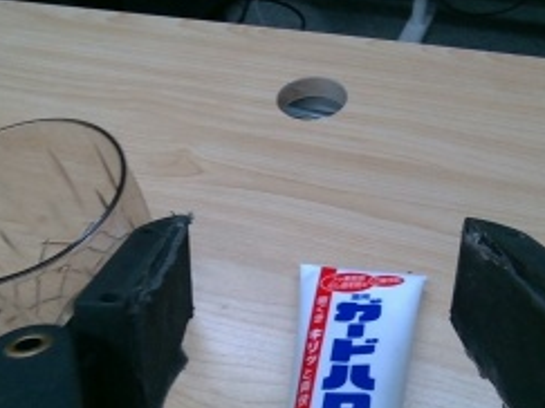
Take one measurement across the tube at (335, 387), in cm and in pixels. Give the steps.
Actual span ≈ 4.1 cm
Opposite edges: (295, 383), (402, 395)
Span in pixels = sqrt((402 - 295)^2 + (395 - 383)^2) = 108 px
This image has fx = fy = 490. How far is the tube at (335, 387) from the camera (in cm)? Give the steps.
Distance = focal length * actual span / span in pixels = 490 * 4.1 / 108 = 18.6 cm
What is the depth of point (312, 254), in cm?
26.1
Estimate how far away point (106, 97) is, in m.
0.37
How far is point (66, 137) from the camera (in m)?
0.19
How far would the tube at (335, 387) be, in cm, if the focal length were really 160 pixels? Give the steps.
Distance = focal length * actual span / span in pixels = 160 * 4.1 / 108 = 6.1 cm
